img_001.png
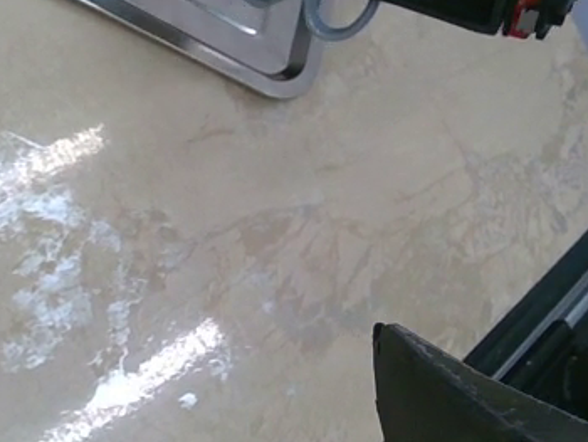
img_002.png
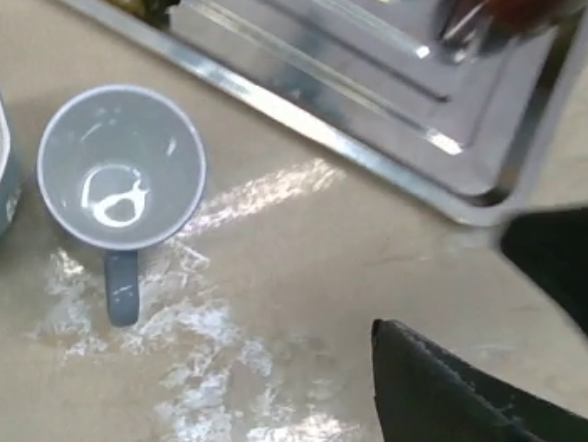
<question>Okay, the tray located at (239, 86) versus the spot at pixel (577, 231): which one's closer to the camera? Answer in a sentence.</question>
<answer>Between the tray located at (239, 86) and the spot at pixel (577, 231), the one that comes first in depth is the spot at pixel (577, 231).</answer>
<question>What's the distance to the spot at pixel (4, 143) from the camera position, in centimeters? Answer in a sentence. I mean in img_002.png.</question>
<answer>The spot at pixel (4, 143) sits 23 cm from the camera.</answer>
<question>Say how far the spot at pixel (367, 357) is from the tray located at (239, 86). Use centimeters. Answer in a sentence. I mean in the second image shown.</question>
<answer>Taking depth into account, the spot at pixel (367, 357) and the tray located at (239, 86) are 17 cm apart.</answer>
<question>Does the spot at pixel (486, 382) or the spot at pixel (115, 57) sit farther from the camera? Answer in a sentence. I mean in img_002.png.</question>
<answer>Of the pair the spot at pixel (486, 382) and the spot at pixel (115, 57), the one farther out is the spot at pixel (115, 57).</answer>
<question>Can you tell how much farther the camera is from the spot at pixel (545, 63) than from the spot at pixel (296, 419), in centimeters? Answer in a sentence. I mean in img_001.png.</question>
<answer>The depth gap between the spot at pixel (296, 419) and the farther spot at pixel (545, 63) is 21 cm.</answer>
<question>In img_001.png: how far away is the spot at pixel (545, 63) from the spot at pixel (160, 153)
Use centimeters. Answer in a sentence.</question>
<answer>The 3D distance between the spot at pixel (160, 153) and the spot at pixel (545, 63) comes to 40 cm.</answer>
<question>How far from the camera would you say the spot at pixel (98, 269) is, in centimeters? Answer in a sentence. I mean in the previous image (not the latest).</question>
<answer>The camera is separated from the spot at pixel (98, 269) by 35 cm.</answer>
